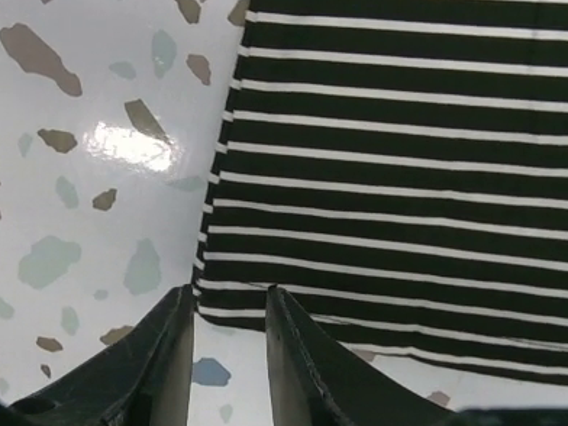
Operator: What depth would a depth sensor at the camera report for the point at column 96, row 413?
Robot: I'd say 6.7 centimetres.
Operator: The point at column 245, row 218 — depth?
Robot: Around 18.8 centimetres.
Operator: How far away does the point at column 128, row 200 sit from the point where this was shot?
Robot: Roughly 18.9 centimetres.
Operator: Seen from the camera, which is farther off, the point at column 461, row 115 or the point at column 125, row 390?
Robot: The point at column 461, row 115 is deeper.
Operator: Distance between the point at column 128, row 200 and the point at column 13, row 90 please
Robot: roughly 5.1 centimetres
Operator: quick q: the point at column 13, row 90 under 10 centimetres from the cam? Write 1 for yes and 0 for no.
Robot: 0
